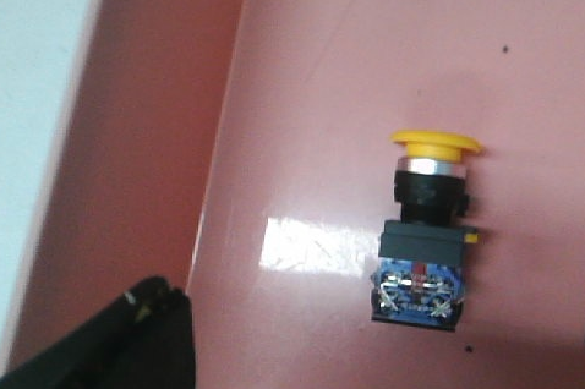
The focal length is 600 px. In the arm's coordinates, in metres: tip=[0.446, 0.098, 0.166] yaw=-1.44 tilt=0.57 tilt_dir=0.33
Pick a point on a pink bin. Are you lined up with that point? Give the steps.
Pink bin: at (537, 33)
Spot straight below the gripper: (426, 295)
Gap right in the picture: about 0.053 m
Gap up in the picture: about 0.111 m
Picture right, in the arm's axes = (cos(yaw), sin(yaw)) = (cos(-1.44), sin(-1.44)) = (0.130, -0.991)
Picture up, in the arm's axes = (-sin(yaw), cos(yaw)) = (0.991, 0.130)
Move = gap right * picture right + gap up * picture up = 0.053 * (0.130, -0.991) + 0.111 * (0.991, 0.130) = (0.117, -0.038) m
Goal = tip + move = (0.446, 0.098) + (0.117, -0.038) = (0.563, 0.060) m
Distance to move = sqrt(0.117^2 + (-0.038)^2) = 0.123 m
Lined up (within 0.02 m)? 0.123 >= 0.02, so no
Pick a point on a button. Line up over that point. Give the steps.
Button: at (427, 241)
Spot straight below the gripper: (426, 295)
Gap right in the picture: about 0.001 m
Gap up in the picture: about 0.019 m
Picture right, in the arm's axes = (cos(yaw), sin(yaw)) = (cos(-1.44), sin(-1.44)) = (0.130, -0.991)
Picture up, in the arm's axes = (-sin(yaw), cos(yaw)) = (0.991, 0.130)
Move = gap right * picture right + gap up * picture up = 0.001 * (0.130, -0.991) + 0.019 * (0.991, 0.130) = (0.019, 0.001) m
Goal = tip + move = (0.446, 0.098) + (0.019, 0.001) = (0.465, 0.099) m
Distance to move = sqrt(0.019^2 + 0.001^2) = 0.019 m
Lined up already (within 0.02 m)? 0.019 < 0.02, so yes
